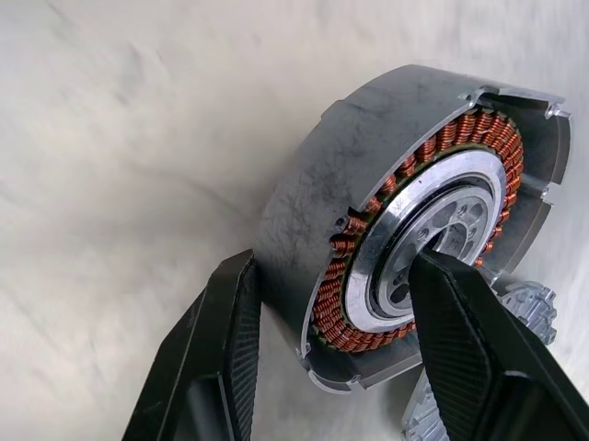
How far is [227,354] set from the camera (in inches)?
2.45

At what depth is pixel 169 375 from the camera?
0.198 ft

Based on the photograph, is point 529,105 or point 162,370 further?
point 529,105

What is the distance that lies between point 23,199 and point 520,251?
0.163 m

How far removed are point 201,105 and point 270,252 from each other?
0.044 meters

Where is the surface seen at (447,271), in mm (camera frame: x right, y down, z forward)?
(35, 11, 80)

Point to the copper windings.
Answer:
(406, 166)

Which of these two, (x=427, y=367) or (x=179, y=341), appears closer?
(x=179, y=341)

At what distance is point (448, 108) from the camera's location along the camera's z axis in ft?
0.240

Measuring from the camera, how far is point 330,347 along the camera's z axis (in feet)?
0.371

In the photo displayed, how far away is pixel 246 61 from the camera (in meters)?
0.098

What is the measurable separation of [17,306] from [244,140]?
75 mm

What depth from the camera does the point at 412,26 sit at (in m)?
0.121

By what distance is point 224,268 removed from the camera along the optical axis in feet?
0.272

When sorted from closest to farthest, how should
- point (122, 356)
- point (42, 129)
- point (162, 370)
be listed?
point (162, 370), point (42, 129), point (122, 356)

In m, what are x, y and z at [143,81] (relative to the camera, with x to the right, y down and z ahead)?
(-0.036, -0.034, 0.089)

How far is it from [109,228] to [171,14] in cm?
5.7

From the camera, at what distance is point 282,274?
3.31 inches
